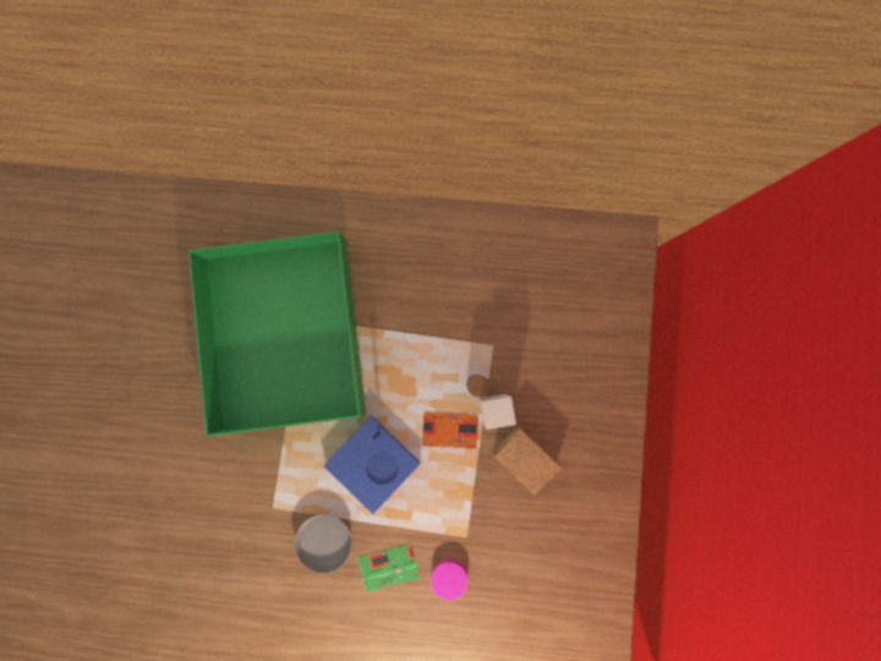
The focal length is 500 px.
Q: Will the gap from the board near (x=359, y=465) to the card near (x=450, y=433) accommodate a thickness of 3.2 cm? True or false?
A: False
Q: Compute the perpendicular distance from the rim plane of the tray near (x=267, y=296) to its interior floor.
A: 5.1 cm
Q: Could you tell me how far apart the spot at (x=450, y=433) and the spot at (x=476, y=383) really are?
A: 9.8 cm
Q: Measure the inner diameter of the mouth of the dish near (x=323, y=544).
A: 8.5 cm
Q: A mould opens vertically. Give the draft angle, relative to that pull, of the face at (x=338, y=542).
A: 90 deg
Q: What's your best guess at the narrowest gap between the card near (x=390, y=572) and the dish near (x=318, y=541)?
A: 1.8 cm
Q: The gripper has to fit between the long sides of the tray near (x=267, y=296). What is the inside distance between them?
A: 22.3 cm
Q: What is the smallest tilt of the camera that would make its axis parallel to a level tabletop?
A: 86 deg
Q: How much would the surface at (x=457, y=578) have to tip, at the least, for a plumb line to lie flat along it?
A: 90 deg
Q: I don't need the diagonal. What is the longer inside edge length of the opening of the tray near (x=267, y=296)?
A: 27.3 cm
